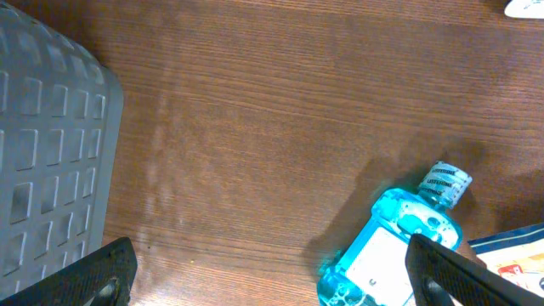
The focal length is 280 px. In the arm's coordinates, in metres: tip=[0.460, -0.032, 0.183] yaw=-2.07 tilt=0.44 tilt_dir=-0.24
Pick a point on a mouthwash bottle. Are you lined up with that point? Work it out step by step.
Mouthwash bottle: at (365, 280)
Going straight down, the gripper lands at: (293, 180)
Gap right in the image ≈ 0.068 m
Gap up in the image ≈ -0.086 m
Image right, in the arm's axes = (cos(yaw), sin(yaw)) = (cos(-2.07), sin(-2.07)) = (-0.479, -0.878)
Image up, in the arm's axes = (-sin(yaw), cos(yaw)) = (0.878, -0.479)
Move = gap right * image right + gap up * image up = 0.068 * (-0.479, -0.878) + (-0.086) * (0.878, -0.479) = (-0.108, -0.019) m
Target = tip + move = (0.460, -0.032) + (-0.108, -0.019) = (0.352, -0.051) m
Length of the move = sqrt((-0.108)^2 + (-0.019)^2) = 0.110 m
Lined up (within 0.02 m)? 0.110 >= 0.02, so no
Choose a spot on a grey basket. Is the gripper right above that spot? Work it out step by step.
Grey basket: at (61, 93)
Going straight down, the gripper lands at: (293, 180)
Gap right in the image ≈ -0.177 m
Gap up in the image ≈ 0.074 m
Image right, in the arm's axes = (cos(yaw), sin(yaw)) = (cos(-2.07), sin(-2.07)) = (-0.479, -0.878)
Image up, in the arm's axes = (-sin(yaw), cos(yaw)) = (0.878, -0.479)
Move = gap right * image right + gap up * image up = -0.177 * (-0.479, -0.878) + 0.074 * (0.878, -0.479) = (0.150, 0.120) m
Target = tip + move = (0.460, -0.032) + (0.150, 0.120) = (0.610, 0.088) m
Length of the move = sqrt(0.150^2 + 0.120^2) = 0.192 m
Lined up (within 0.02 m)? 0.192 >= 0.02, so no
